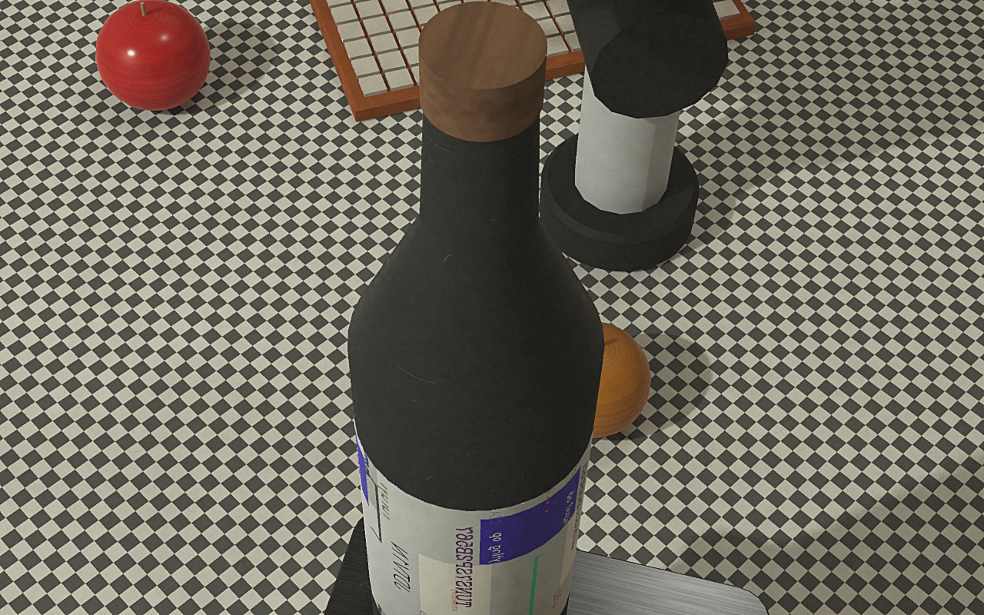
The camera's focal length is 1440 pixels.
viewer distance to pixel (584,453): 444 mm
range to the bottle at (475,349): 386 mm
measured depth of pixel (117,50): 941 mm
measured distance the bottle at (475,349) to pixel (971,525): 515 mm
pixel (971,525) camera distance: 808 mm
